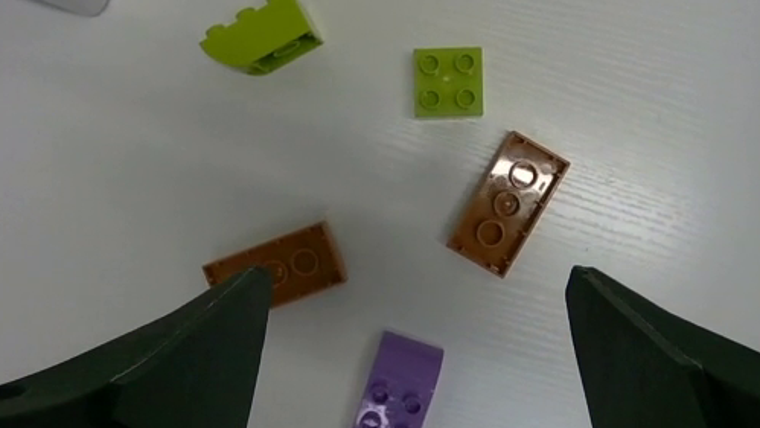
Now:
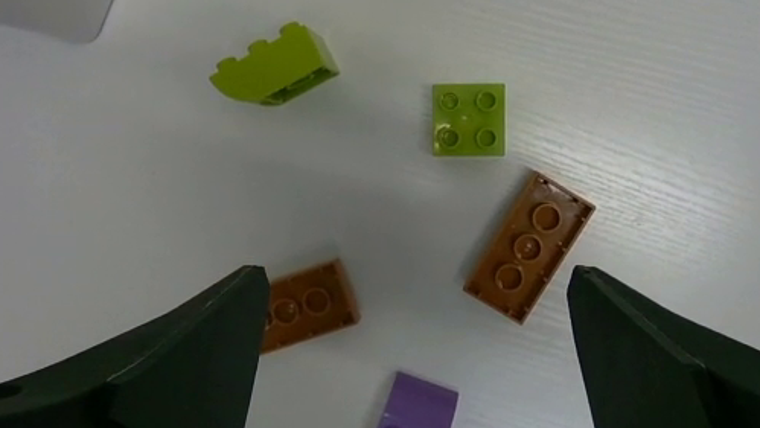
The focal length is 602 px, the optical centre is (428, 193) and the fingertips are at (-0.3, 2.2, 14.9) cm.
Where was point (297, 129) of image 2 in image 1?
[284, 95]
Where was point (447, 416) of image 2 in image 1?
[433, 372]
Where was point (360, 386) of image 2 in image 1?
[348, 342]
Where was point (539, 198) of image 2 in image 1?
[517, 157]
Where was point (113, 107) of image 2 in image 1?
[108, 78]
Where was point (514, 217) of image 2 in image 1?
[493, 175]
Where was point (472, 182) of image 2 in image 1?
[453, 141]
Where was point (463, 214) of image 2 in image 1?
[445, 172]
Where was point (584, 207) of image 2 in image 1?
[559, 164]
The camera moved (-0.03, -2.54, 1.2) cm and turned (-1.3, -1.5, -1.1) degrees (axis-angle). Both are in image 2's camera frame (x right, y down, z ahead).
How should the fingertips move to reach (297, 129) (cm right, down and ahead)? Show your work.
Same point in image 1: (284, 95)
Lens distortion: small
Without the rotation = (284, 95) rotated by (1.3, 1.5, 1.1) degrees = (302, 79)
Parallax in y = 79 − 129 = -50 px
Pixels from centre = 79 − 193 = -114 px
Depth = (focal length × move down − pixels from centre × move ahead) / parallax = (602 × (-2.54) − (-114) × 1.2) / (-50) = (-1529.08 − (-136.8)) / (-50) = -1392.28 / (-50) = 27.8 cm
Right of the camera = (x − centre x) × depth / focal length = (297 − 428) × 27.8 / 602 = -6.0 cm
Down from the camera = (y − centre y) × depth / focal length = (129 − 193) × 27.8 / 602 = -3.0 cm
From the fingertips = (right, down, depth) − fingertips = (-6.0, -3.0, 27.8) − (-0.3, 2.2, 14.9) = (-5.7, -5.2, 12.9) cm
Between the fingers? no
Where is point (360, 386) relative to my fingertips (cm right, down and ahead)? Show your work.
Same point in image 1: (348, 342)
Lens distortion: small
Without the rotation = (348, 342) rotated by (1.3, 1.5, 1.1) degrees = (362, 326)
Parallax in y = 326 − 386 = -60 px
Pixels from centre = 326 − 193 = 133 px
Depth = (focal length × move down − pixels from centre × move ahead) / parallax = (602 × (-2.54) − 133 × 1.2) / (-60) = (-1529.08 − 159.6) / (-60) = -1688.68 / (-60) = 28.1 cm
Right of the camera = (x − centre x) × depth / focal length = (360 − 428) × 28.1 / 602 = -3.2 cm
Down from the camera = (y − centre y) × depth / focal length = (386 − 193) × 28.1 / 602 = 9.0 cm
From the fingertips = (right, down, depth) − fingertips = (-3.2, 9.0, 28.1) − (-0.3, 2.2, 14.9) = (-2.9, 6.8, 13.2) cm
Between the fingers? no
